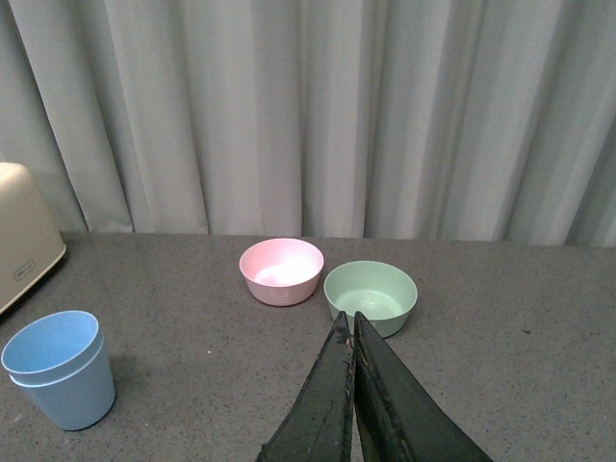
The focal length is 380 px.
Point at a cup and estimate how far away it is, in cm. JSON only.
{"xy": [69, 371], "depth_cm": 32.9}
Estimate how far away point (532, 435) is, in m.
0.368
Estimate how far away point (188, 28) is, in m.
0.537
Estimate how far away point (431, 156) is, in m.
0.625
